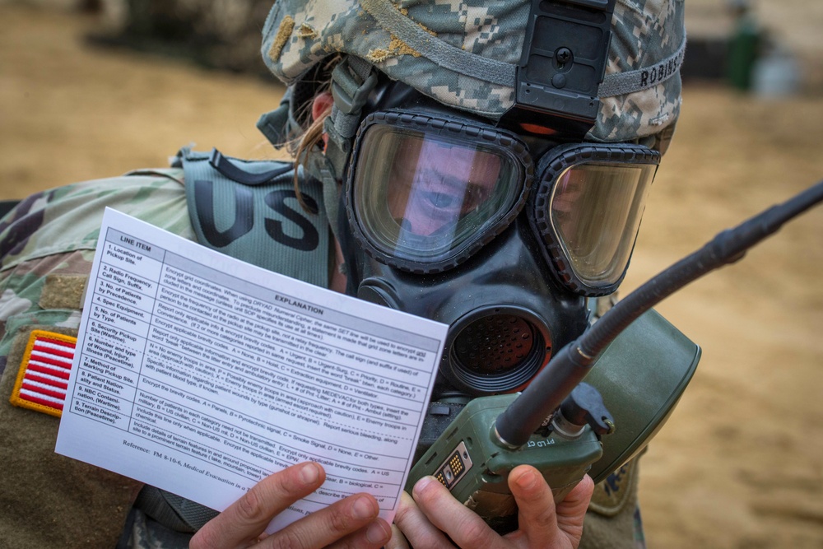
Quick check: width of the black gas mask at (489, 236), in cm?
16.4
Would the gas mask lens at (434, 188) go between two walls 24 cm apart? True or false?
True
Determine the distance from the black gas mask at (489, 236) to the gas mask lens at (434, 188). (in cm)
4.1
